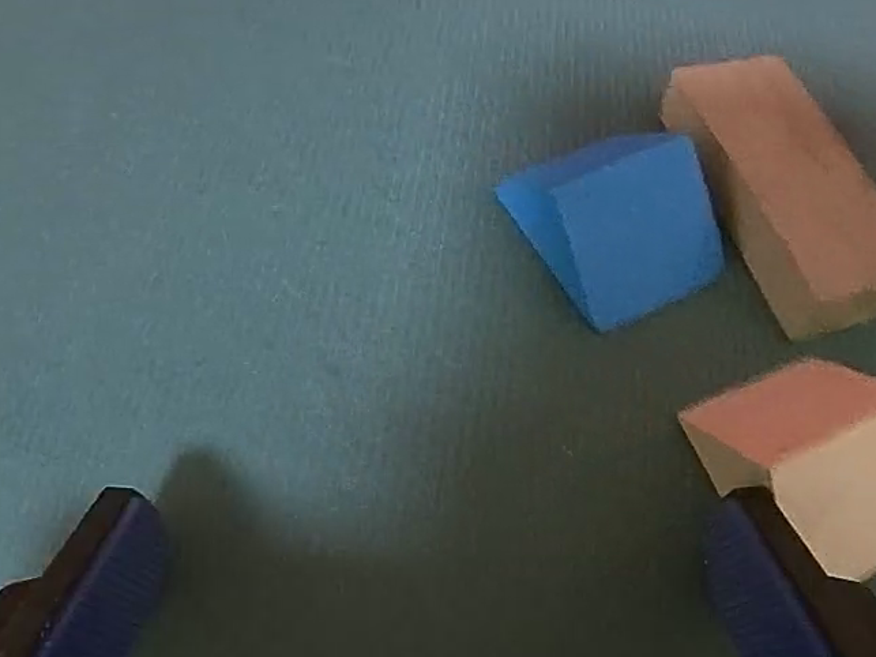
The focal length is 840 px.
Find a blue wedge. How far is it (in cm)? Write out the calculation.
Position in the image: (620, 233)
Edges: (541, 260), (711, 196)
Size in the image = √((711 − 541)² + (260 − 196)²) = 182 px
True size ≈ 3.2 cm
Depth = focal length × true size / size in the image = 840 × 3.2 / 182 = 14.8 cm
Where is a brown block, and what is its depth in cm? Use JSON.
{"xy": [797, 199], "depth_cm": 14.4}
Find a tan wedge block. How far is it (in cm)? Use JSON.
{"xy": [824, 472], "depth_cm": 10.9}
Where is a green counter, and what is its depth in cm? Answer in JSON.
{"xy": [164, 131], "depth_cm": 17.6}
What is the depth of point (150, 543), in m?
0.110
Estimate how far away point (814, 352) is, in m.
0.142
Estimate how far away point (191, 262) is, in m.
0.155
